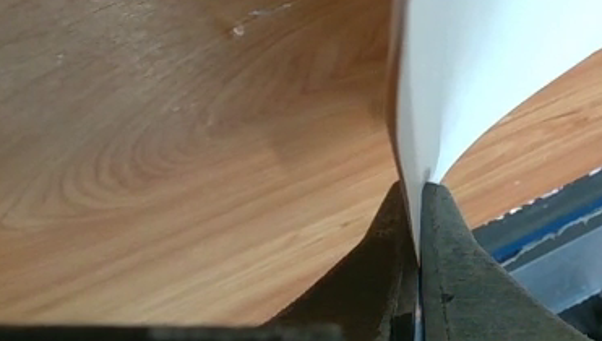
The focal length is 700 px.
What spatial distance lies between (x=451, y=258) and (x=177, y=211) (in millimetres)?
85

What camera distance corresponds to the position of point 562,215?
1.139ft

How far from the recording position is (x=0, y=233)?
147mm

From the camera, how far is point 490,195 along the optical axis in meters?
0.262

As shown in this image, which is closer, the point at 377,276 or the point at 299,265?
the point at 377,276

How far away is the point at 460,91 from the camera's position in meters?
0.137

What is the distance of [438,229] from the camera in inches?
4.37

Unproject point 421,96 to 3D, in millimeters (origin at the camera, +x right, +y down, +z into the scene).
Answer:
(23, -14, 132)

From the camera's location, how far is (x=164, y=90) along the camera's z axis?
12.4 cm

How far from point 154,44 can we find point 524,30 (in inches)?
2.79

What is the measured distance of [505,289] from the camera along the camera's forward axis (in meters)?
0.089

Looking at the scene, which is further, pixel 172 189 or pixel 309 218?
pixel 309 218

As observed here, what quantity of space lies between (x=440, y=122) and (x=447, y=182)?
94 millimetres

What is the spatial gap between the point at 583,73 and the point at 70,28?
5.62 inches

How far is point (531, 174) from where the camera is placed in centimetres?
26.1

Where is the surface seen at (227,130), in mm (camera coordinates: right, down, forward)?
(-14, -8, 145)

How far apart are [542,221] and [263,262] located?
0.172m

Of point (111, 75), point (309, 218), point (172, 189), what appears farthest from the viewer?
point (309, 218)

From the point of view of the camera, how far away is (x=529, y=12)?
5.14 inches

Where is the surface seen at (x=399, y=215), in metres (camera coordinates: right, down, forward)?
(0.017, 0.008, 0.121)

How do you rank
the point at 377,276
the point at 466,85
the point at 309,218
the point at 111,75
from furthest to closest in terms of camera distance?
the point at 309,218 > the point at 466,85 > the point at 111,75 > the point at 377,276

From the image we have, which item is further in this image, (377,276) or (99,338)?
(377,276)
